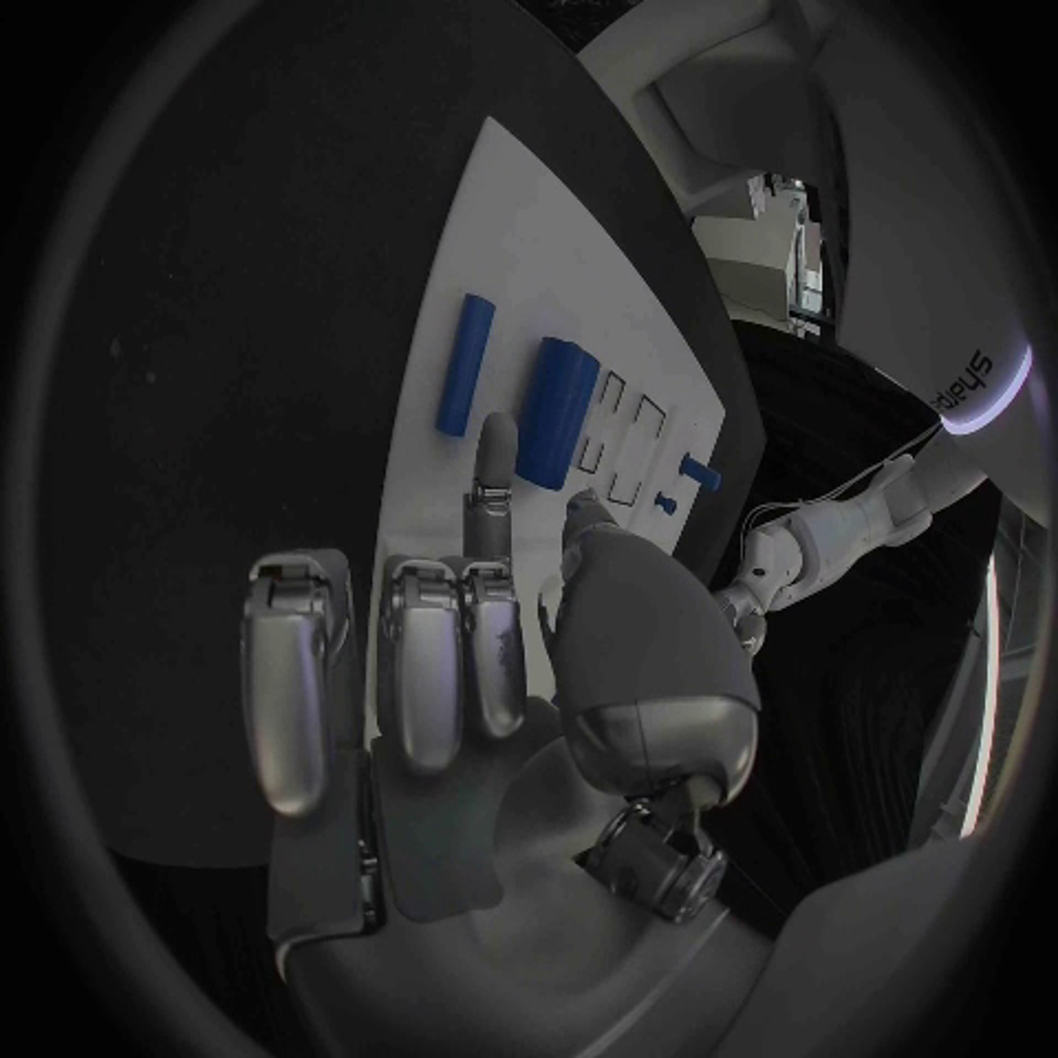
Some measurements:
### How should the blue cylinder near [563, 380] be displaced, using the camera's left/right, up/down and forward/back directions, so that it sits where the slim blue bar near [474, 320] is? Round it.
Left by 0.04 m, up by 0.01 m and back by 0.02 m

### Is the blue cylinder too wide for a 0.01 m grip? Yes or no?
Yes

